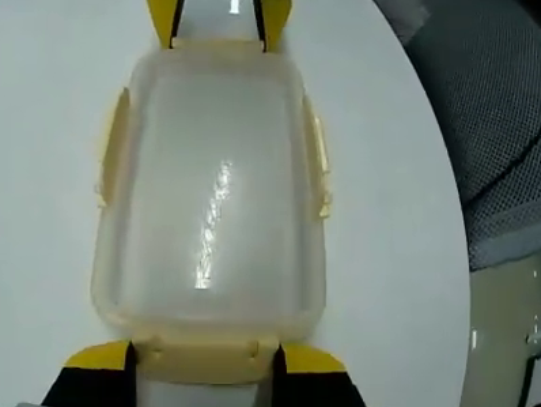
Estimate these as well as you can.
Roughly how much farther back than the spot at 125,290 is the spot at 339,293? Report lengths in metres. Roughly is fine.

about 0.03 m

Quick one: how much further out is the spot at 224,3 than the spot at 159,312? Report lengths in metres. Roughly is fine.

about 0.11 m

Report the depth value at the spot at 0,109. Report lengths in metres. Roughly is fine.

about 0.14 m

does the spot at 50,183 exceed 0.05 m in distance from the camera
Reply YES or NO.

YES

